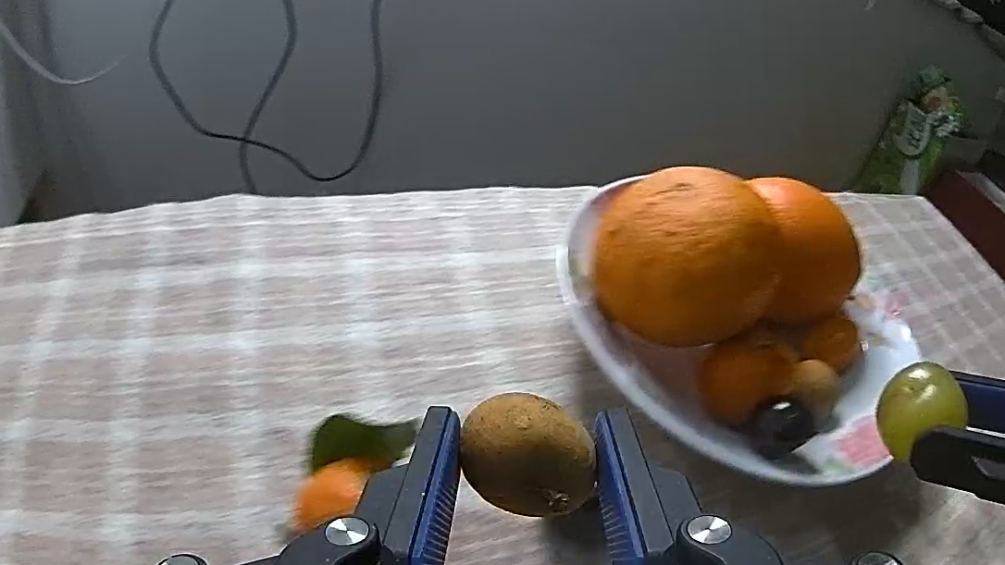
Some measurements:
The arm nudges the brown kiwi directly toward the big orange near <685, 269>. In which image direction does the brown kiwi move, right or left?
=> right
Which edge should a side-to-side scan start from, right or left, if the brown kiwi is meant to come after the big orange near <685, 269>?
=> right
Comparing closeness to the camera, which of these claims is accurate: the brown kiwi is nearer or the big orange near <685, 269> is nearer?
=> the brown kiwi is nearer
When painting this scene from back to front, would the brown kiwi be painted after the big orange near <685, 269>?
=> yes
